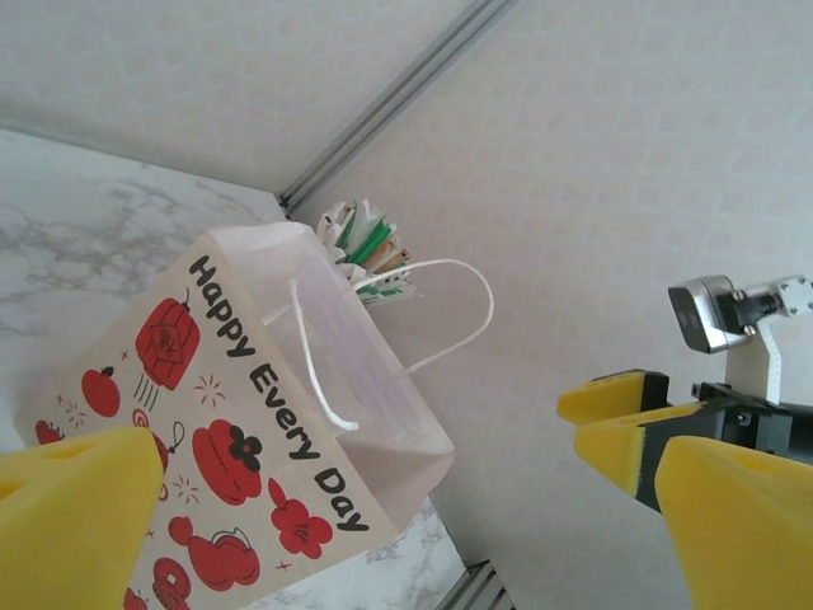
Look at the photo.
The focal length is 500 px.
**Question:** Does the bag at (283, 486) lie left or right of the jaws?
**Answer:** Left.

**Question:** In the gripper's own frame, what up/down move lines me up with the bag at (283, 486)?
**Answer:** Down: 6.7in.

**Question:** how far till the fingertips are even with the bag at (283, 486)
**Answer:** About 5.3in.

